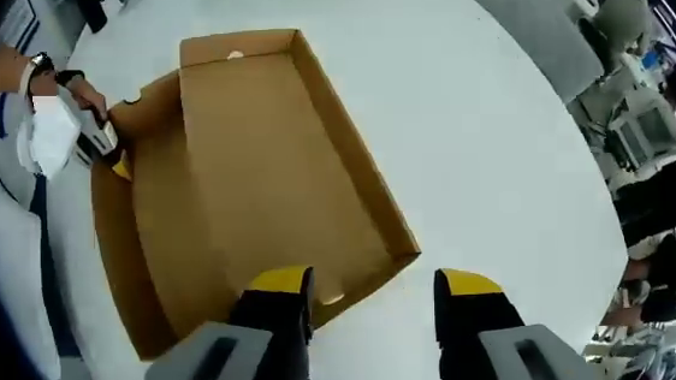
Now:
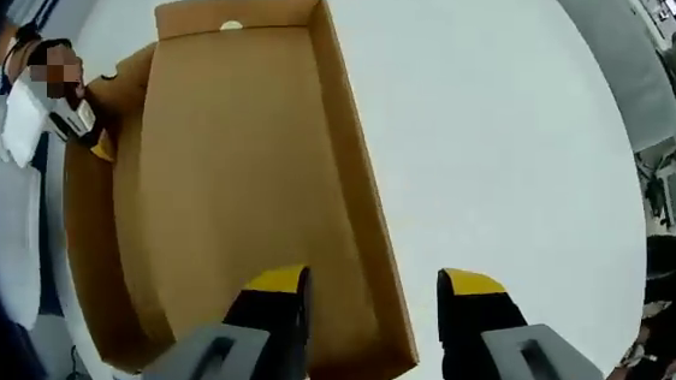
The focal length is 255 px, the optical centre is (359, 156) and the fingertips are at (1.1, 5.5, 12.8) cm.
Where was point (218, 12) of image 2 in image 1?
[225, 44]
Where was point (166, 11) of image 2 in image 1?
[187, 44]
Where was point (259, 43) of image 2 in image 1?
[258, 68]
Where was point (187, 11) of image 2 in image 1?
[202, 44]
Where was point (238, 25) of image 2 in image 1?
[240, 54]
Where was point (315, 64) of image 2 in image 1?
[302, 81]
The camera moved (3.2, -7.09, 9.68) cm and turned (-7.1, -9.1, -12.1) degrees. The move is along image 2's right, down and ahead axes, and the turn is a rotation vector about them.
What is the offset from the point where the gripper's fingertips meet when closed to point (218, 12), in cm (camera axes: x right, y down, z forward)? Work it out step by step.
In image 1: (225, 44)
Lens distortion: too large to triangulate
Estimated depth ≈ 17.6 cm
Right of the camera ≈ -12.8 cm
Down from the camera ≈ -13.0 cm
Offset = (right, down, depth) - fingertips = (-12.8, -13.0, 17.6) - (1.1, 5.5, 12.8) = (-13.9, -18.5, 4.8) cm
Between the fingers? no
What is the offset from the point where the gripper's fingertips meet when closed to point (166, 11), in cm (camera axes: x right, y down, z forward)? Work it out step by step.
In image 1: (187, 44)
Lens distortion: too large to triangulate
Estimated depth ≈ 14.7 cm
Right of the camera ≈ -17.1 cm
Down from the camera ≈ -12.9 cm
Offset = (right, down, depth) - fingertips = (-17.1, -12.9, 14.7) - (1.1, 5.5, 12.8) = (-18.2, -18.4, 1.9) cm
Between the fingers? no
